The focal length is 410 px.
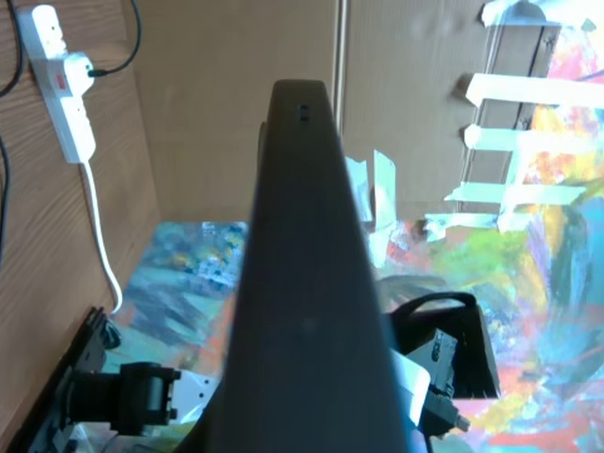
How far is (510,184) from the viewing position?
1011 millimetres

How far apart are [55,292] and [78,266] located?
0.07 m

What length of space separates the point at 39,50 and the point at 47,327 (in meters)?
0.36

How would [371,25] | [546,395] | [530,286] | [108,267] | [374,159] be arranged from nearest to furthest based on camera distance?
[108,267] < [371,25] < [374,159] < [530,286] < [546,395]

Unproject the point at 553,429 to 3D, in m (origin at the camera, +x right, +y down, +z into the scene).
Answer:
(0.880, 0.717, 1.509)

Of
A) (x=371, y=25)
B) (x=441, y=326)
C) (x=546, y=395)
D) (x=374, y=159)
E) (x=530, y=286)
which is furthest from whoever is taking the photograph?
(x=546, y=395)

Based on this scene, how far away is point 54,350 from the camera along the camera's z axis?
1.749 feet

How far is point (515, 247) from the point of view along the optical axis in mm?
1109

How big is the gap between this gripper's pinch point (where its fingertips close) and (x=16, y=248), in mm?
490

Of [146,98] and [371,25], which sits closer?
[371,25]

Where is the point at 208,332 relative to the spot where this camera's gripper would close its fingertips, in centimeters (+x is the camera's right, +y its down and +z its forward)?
(-28.2, 29.5, 114.9)

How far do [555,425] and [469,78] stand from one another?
50.97 inches

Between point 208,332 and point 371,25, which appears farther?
point 208,332

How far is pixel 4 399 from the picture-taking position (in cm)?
43.1

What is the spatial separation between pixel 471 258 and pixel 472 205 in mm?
163

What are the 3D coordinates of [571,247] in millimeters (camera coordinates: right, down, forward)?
(695, 54, 1116)

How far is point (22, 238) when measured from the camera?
0.47 meters

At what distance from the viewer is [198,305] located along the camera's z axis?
1184mm

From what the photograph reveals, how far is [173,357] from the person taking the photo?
4.245ft

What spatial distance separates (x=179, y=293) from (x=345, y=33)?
803 mm

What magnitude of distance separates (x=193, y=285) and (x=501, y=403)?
1113mm

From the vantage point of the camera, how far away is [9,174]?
17.51 inches

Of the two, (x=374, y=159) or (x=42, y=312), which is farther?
(x=374, y=159)

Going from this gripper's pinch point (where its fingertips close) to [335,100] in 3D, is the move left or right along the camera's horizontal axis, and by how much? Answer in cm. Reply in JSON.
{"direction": "right", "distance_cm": 7.9}

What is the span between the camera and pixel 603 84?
0.90 m

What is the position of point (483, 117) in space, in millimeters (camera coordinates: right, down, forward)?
(392, -236, 922)

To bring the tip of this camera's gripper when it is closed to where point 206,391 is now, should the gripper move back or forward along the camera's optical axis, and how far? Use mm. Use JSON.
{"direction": "forward", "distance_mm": 425}
